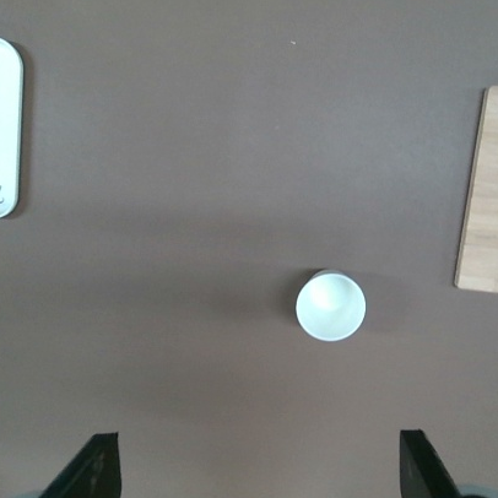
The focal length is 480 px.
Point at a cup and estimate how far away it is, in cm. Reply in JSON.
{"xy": [330, 303], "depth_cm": 59.0}
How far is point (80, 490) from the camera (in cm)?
12.1
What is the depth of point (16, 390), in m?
0.666
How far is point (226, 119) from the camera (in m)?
0.576
